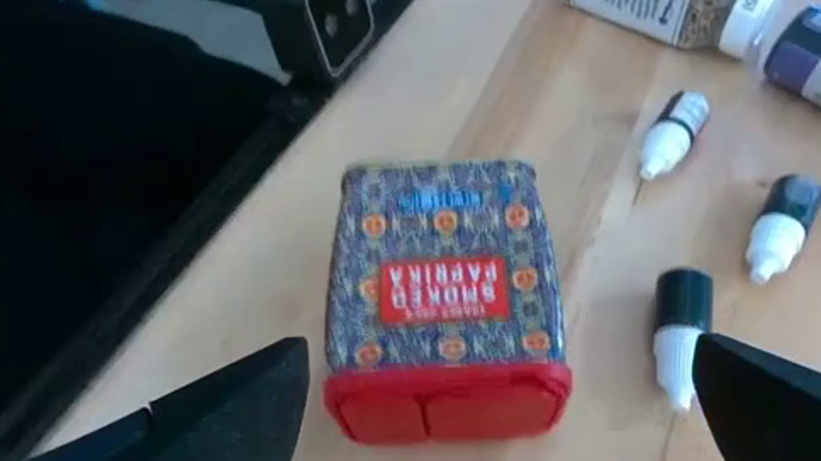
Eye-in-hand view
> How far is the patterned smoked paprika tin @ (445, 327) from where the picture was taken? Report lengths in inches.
6.0 in
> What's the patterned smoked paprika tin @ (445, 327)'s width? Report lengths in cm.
6.6 cm
